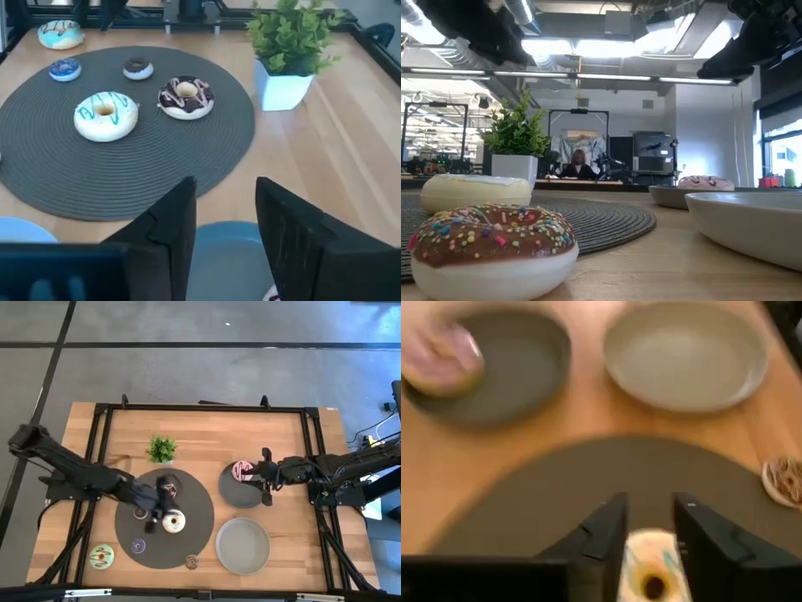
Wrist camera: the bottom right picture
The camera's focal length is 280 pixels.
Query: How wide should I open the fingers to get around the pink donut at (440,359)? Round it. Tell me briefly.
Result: 9 centimeters or so.
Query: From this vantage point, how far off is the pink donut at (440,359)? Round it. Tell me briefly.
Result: About 29 centimeters.
